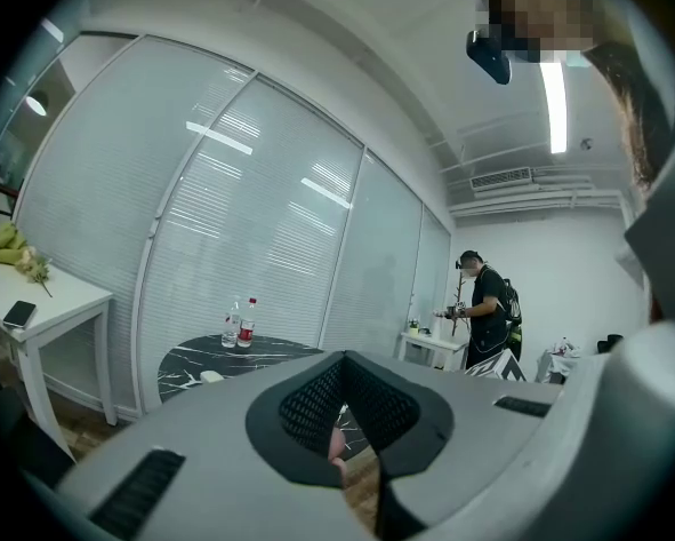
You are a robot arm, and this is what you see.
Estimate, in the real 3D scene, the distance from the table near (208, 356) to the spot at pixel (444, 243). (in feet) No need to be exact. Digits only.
9
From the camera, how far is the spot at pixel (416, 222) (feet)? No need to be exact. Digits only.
6
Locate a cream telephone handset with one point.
Not visible.
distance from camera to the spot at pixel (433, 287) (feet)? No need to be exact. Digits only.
7
